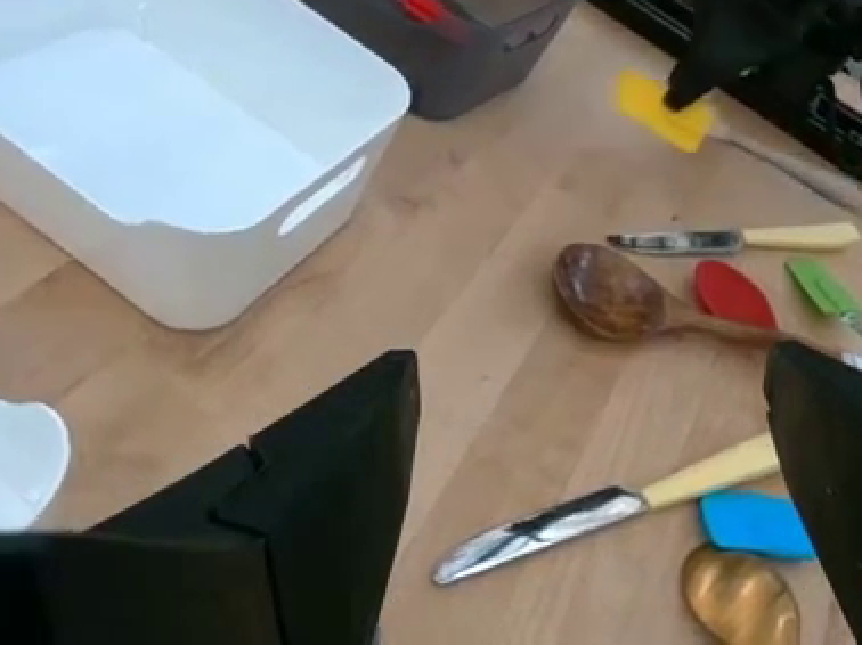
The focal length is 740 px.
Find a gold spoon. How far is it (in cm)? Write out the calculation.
Pixel: (735, 589)
Opposite edges: (685, 594), (792, 594)
Apparent size = 792 - 685 = 107 px
Actual size ≈ 5.0 cm
Depth = focal length * actual size / apparent size = 740 * 5.0 / 107 = 34.6 cm
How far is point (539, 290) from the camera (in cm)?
40.8
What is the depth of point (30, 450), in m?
0.218
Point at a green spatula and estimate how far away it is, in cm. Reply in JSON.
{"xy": [833, 299], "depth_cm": 48.2}
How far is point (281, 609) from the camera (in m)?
0.062
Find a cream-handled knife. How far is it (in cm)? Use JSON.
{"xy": [742, 463], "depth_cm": 37.2}
